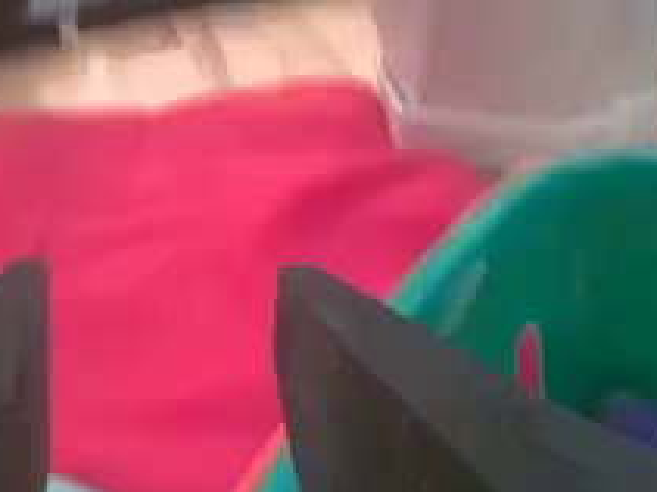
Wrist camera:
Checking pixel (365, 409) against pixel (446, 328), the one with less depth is pixel (365, 409).
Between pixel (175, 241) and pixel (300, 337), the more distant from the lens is pixel (175, 241).
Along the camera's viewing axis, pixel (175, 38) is 24.7 inches out.
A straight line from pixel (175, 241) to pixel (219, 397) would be 3.8 inches long.
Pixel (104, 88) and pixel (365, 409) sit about 20.0 inches from each other.
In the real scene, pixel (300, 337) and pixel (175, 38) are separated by 21.6 inches, point to point.
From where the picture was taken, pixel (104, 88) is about 22.3 inches away.
